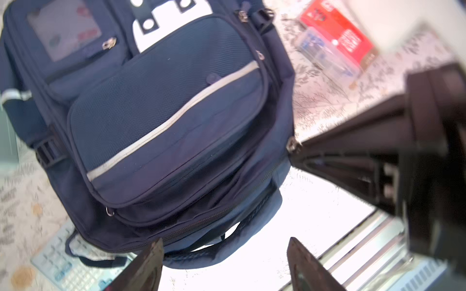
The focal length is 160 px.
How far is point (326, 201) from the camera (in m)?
0.280
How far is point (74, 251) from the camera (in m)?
0.228
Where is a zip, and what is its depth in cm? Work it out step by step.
Pixel: (109, 44)
Opposite edges: (47, 84), (116, 40)
Span in pixels = √((116 - 47)² + (84 - 40)²) = 82 px
True span ≈ 10.5 cm
Distance = focal length · true span / span in pixels = 160 · 10.5 / 82 = 20.5 cm
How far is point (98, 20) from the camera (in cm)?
22.5
